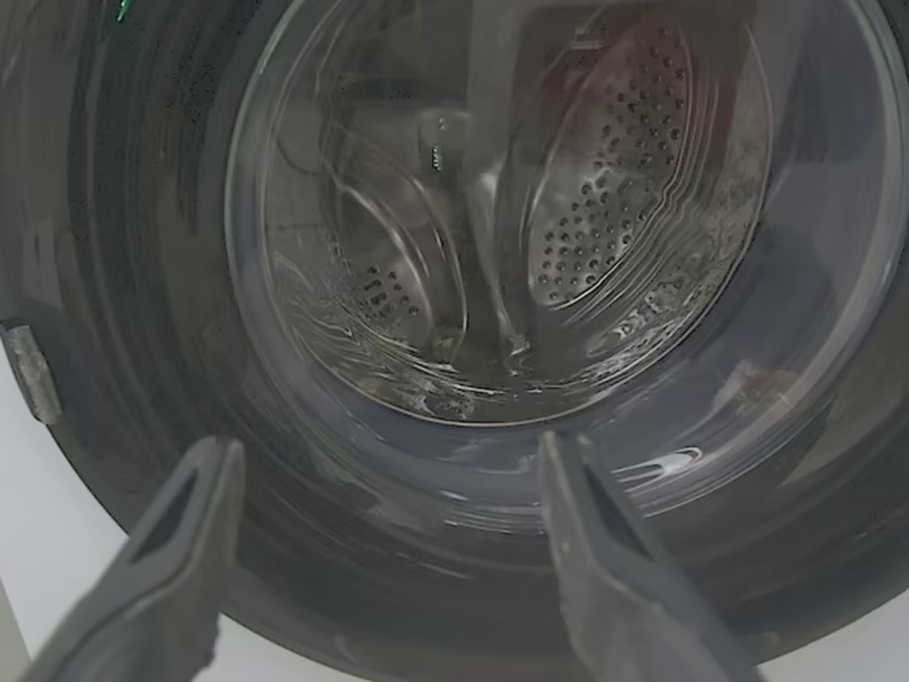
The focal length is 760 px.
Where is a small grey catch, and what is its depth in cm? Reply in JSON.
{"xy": [30, 371], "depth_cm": 32.7}
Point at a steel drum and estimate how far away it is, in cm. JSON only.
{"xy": [565, 185], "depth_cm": 39.4}
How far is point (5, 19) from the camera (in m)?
0.271
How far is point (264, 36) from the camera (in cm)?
30.2
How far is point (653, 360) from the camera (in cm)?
44.3
